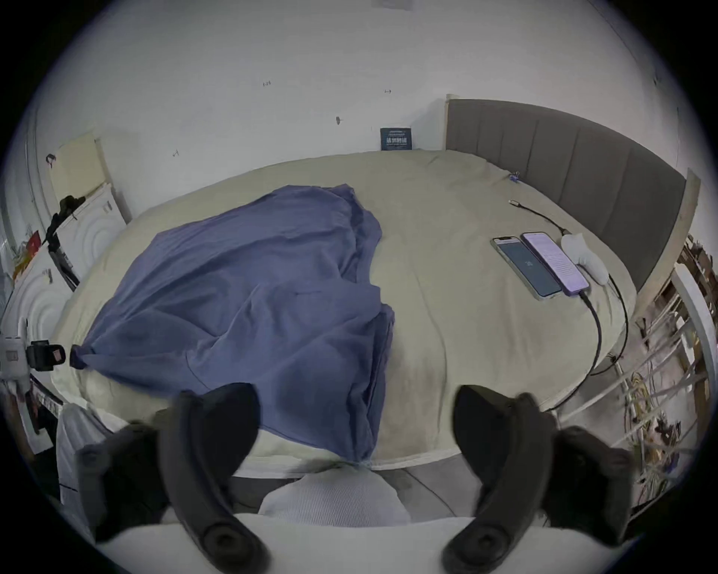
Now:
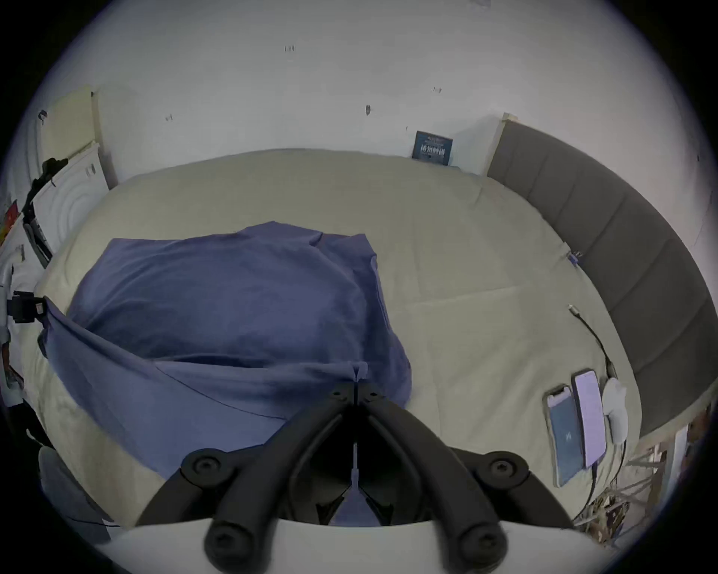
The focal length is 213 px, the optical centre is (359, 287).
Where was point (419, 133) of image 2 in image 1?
[382, 130]
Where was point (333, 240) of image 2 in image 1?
[326, 186]
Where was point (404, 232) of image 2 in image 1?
[372, 182]
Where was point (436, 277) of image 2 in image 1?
[393, 195]
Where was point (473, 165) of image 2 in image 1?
[433, 145]
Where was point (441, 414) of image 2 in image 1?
[404, 241]
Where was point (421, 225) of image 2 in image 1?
[383, 178]
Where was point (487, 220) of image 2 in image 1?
[435, 169]
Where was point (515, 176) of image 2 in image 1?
[464, 141]
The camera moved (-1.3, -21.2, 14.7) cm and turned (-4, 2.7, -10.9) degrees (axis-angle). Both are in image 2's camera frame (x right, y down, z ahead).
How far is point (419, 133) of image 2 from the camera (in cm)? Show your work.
Match in image 1: (382, 130)
Lens distortion: too large to triangulate
Depth ≈ 74.0 cm
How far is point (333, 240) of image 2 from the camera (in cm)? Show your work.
Match in image 1: (326, 186)
Lens distortion: too large to triangulate
Depth ≈ 28.6 cm
